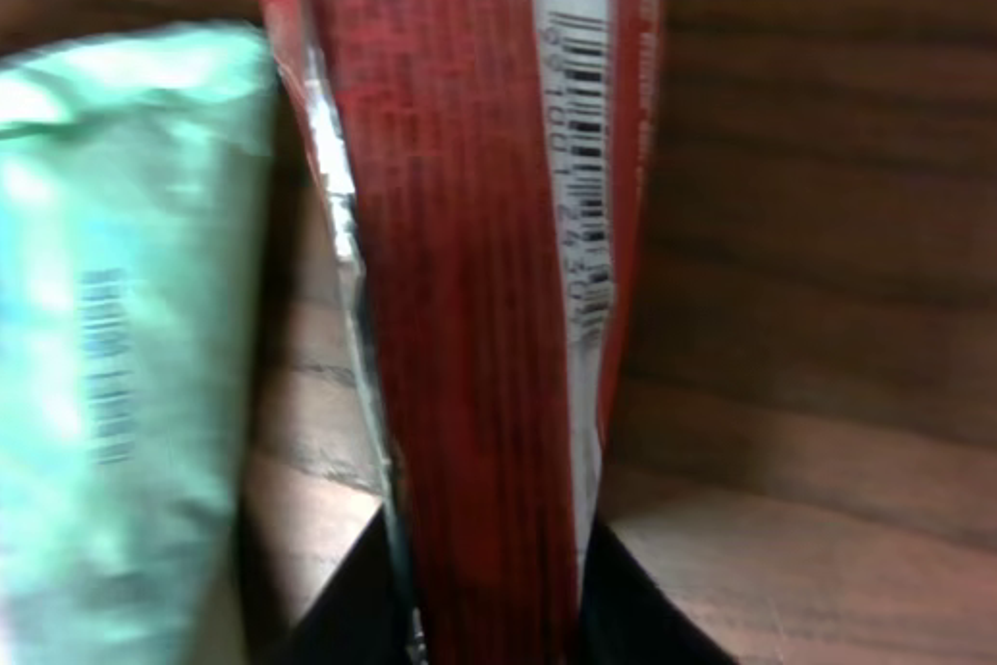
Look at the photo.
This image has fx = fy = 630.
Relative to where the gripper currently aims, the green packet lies 41 mm left and 58 mm up.
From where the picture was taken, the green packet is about 64 mm away.
